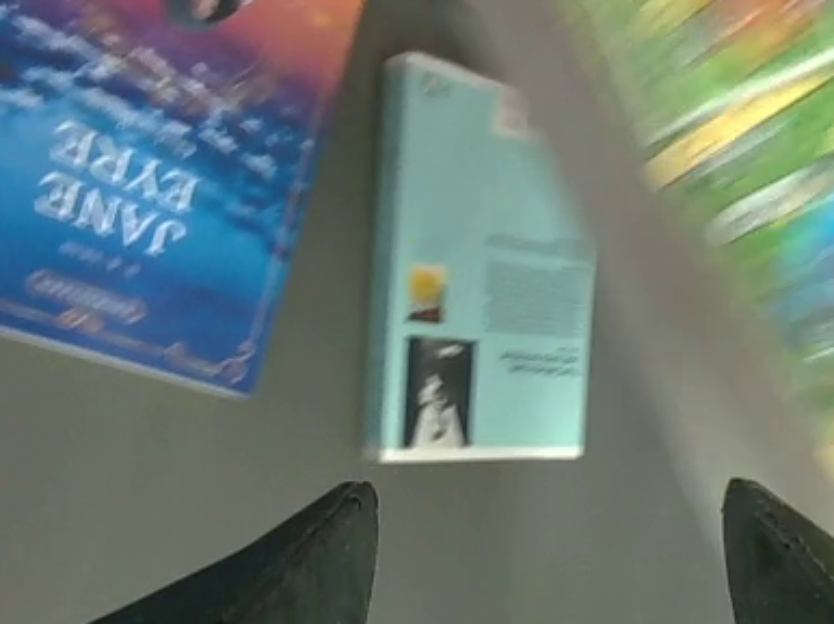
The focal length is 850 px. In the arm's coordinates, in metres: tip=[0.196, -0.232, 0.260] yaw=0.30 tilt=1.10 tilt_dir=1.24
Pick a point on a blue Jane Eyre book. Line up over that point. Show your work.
Blue Jane Eyre book: pixel (78, 175)
Going straight down, the gripper lands at: (51, 409)
Gap right in the image ≈ 0.004 m
Gap up in the image ≈ 0.084 m
Image right, in the arm's axes = (cos(yaw), sin(yaw)) = (cos(0.30), sin(0.30)) = (0.955, 0.296)
Image up, in the arm's axes = (-sin(yaw), cos(yaw)) = (-0.296, 0.955)
Move = gap right × image right + gap up × image up = 0.004 × (0.955, 0.296) + 0.084 × (-0.296, 0.955) = (-0.021, 0.081) m
Goal = tip + move = (0.196, -0.232) + (-0.021, 0.081) = (0.175, -0.151) m
Length of the move = √((-0.021)² + 0.081²) = 0.084 m
Lined up before the move (within 0.02 m)? 0.084 ≥ 0.02, so no
